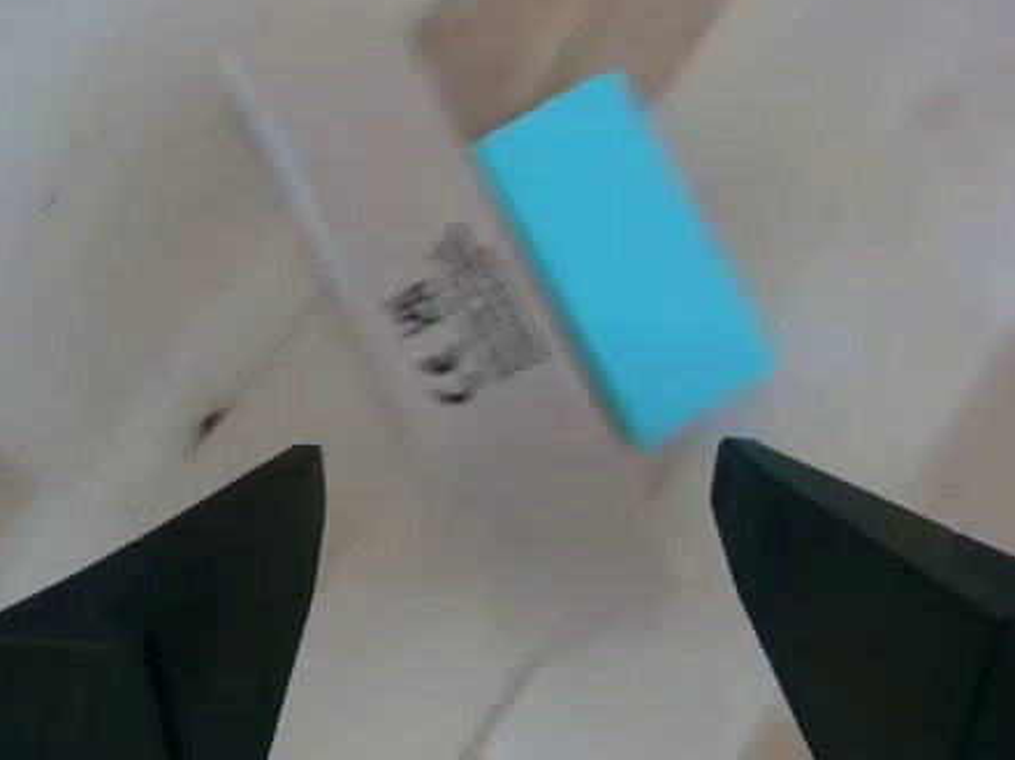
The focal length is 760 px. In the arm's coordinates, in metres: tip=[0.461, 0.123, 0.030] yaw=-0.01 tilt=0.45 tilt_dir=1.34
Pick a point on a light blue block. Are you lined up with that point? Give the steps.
Light blue block: at (626, 262)
Going straight down, the gripper lands at: (484, 461)
Gap right in the picture: about 0.023 m
Gap up in the picture: about 0.035 m
Picture right, in the arm's axes = (cos(yaw), sin(yaw)) = (cos(-0.01), sin(-0.01)) = (1.000, -0.010)
Picture up, in the arm's axes = (-sin(yaw), cos(yaw)) = (0.010, 1.000)
Move = gap right * picture right + gap up * picture up = 0.023 * (1.000, -0.010) + 0.035 * (0.010, 1.000) = (0.023, 0.035) m
New position = tip + move = (0.461, 0.123) + (0.023, 0.035) = (0.484, 0.158) m
Distance to move = sqrt(0.023^2 + 0.035^2) = 0.042 m
Lined up (within 0.02 m)? 0.042 >= 0.02, so no
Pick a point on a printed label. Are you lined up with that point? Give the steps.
Printed label: at (490, 311)
Going straight down, the gripper lands at: (484, 461)
Gap right in the picture: about 0.000 m
Gap up in the picture: about 0.027 m
Picture right, in the arm's axes = (cos(yaw), sin(yaw)) = (cos(-0.01), sin(-0.01)) = (1.000, -0.010)
Picture up, in the arm's axes = (-sin(yaw), cos(yaw)) = (0.010, 1.000)
Move = gap right * picture right + gap up * picture up = 0.000 * (1.000, -0.010) + 0.027 * (0.010, 1.000) = (0.000, 0.027) m
New position = tip + move = (0.461, 0.123) + (0.000, 0.027) = (0.461, 0.150) m
Distance to move = sqrt(0.000^2 + 0.027^2) = 0.027 m
Lined up (within 0.02 m)? 0.027 >= 0.02, so no
